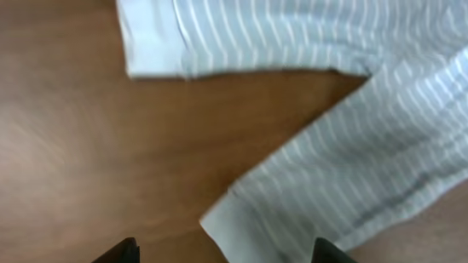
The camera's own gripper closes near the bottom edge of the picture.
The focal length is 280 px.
Compute the distance along the gripper's forward axis from the finger tips to the pale striped garment at pixel <407, 139>. Give it in inches. Answer: 4.9 inches more.
